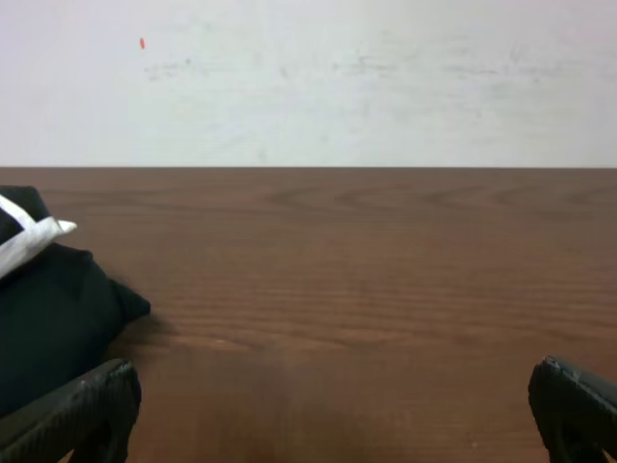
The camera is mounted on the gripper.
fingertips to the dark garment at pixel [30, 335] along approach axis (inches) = 4
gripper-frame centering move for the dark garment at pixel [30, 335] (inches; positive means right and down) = (-6, 3)
